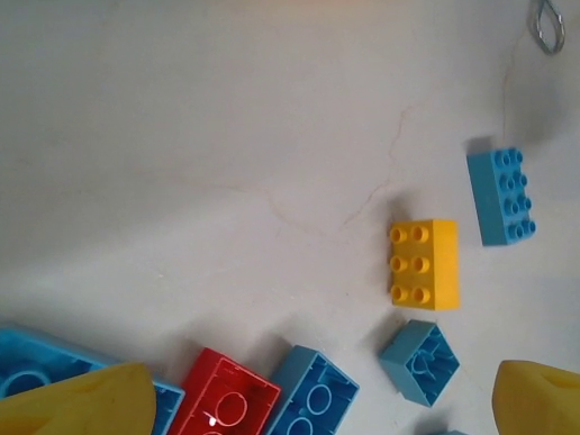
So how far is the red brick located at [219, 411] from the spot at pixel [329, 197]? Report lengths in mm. 116 mm.
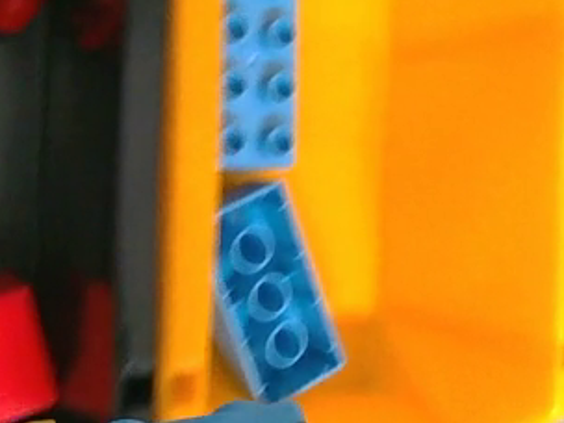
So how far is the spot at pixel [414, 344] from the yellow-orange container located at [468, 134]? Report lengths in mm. 72 mm.
